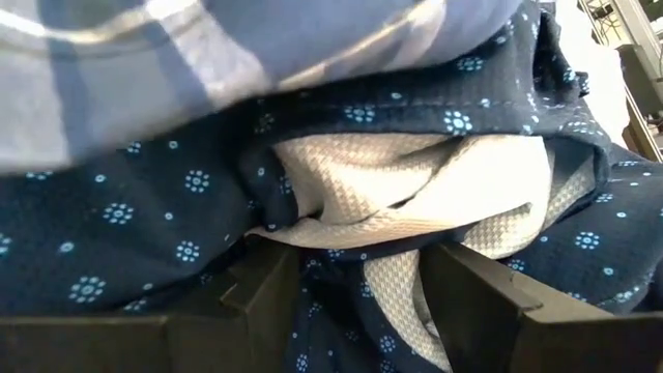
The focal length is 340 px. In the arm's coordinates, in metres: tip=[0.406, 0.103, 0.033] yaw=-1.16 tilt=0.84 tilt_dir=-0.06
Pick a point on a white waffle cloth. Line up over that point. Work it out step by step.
White waffle cloth: at (399, 300)
Spot straight below the gripper: (360, 245)
Gap right in the picture ≈ 0.004 m
Gap up in the picture ≈ -0.017 m
Picture right, in the arm's axes = (cos(yaw), sin(yaw)) = (cos(-1.16), sin(-1.16)) = (0.399, -0.917)
Picture up, in the arm's axes = (-sin(yaw), cos(yaw)) = (0.917, 0.399)
Move = gap right × picture right + gap up × picture up = 0.004 × (0.399, -0.917) + (-0.017) × (0.917, 0.399) = (-0.014, -0.010) m
New position = tip + move = (0.406, 0.103) + (-0.014, -0.010) = (0.392, 0.093) m
Distance to move = √((-0.014)² + (-0.010)²) = 0.017 m
Lined up already (within 0.02 m)? 0.017 < 0.02, so yes
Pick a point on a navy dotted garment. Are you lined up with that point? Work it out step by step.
Navy dotted garment: at (342, 310)
Spot straight below the gripper: (360, 245)
Gap right in the picture ≈ -0.003 m
Gap up in the picture ≈ -0.019 m
Picture right, in the arm's axes = (cos(yaw), sin(yaw)) = (cos(-1.16), sin(-1.16)) = (0.399, -0.917)
Picture up, in the arm's axes = (-sin(yaw), cos(yaw)) = (0.917, 0.399)
Move = gap right × picture right + gap up × picture up = -0.003 × (0.399, -0.917) + (-0.019) × (0.917, 0.399) = (-0.019, -0.005) m
New position = tip + move = (0.406, 0.103) + (-0.019, -0.005) = (0.387, 0.098) m
Distance to move = √((-0.019)² + (-0.005)²) = 0.01965 m
Lined up (within 0.02 m)? 0.01965 < 0.02, so yes
